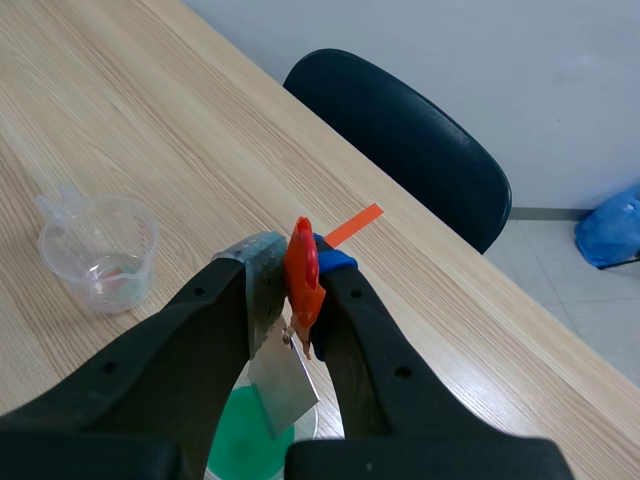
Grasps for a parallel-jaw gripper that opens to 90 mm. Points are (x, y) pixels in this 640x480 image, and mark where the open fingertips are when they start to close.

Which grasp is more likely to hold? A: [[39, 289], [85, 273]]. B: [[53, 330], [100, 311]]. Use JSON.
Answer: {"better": "A", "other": "finger_hits_object"}

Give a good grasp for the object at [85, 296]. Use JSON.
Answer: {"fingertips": [[32, 240], [85, 254]]}

